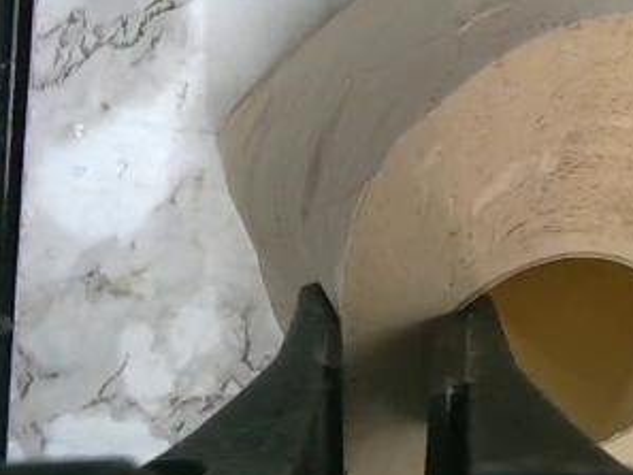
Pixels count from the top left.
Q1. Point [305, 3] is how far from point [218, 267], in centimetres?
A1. 7.7

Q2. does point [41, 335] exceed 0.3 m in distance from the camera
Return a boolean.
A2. false

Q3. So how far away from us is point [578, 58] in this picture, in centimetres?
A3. 11.6

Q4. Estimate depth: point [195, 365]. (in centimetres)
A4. 25.3

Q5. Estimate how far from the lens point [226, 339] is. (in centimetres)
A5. 25.1

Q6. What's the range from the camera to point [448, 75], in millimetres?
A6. 122

